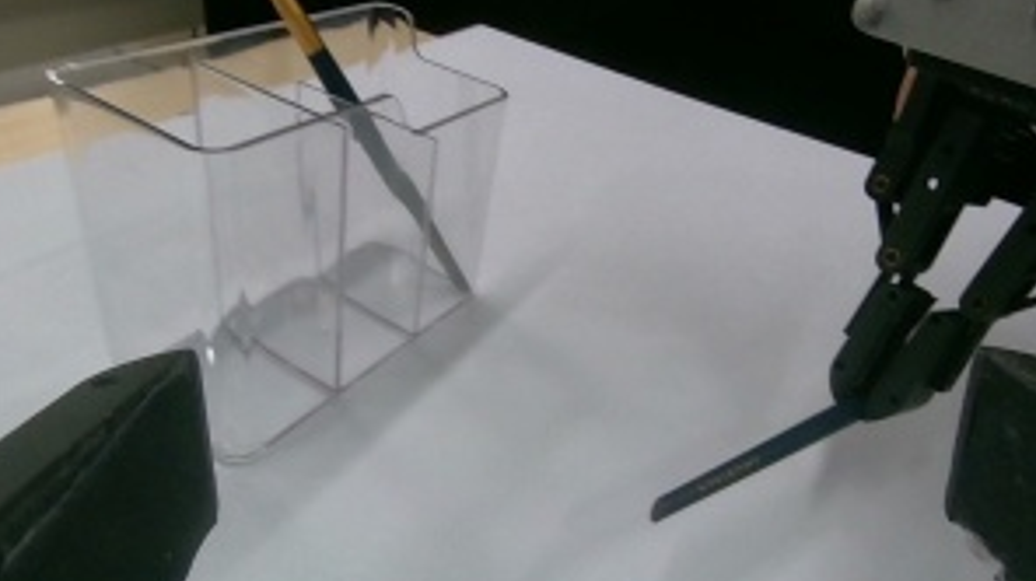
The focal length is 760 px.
Input: Imagine wiping the image blank with a sideways stroke beginning at the right border. Does the organizer at x=285, y=204 vanish ahead of the centre point?
Output: no
Input: If the robot was trying to centre the organizer at x=285, y=204, did its aim overshoot to the left?
Output: no
